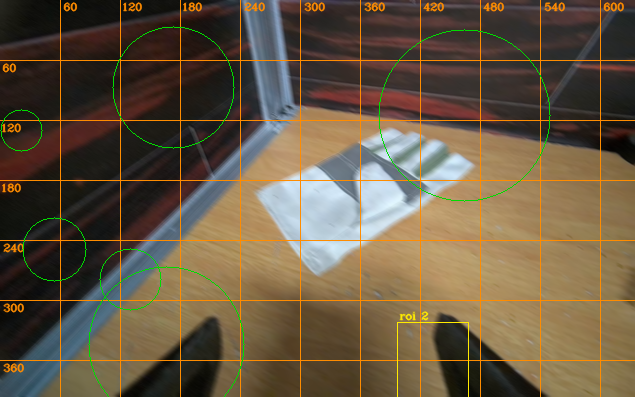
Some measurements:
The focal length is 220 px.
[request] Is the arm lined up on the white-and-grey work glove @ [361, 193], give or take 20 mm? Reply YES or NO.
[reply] NO
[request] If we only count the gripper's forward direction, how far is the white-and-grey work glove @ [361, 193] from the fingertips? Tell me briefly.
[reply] About 169 mm.
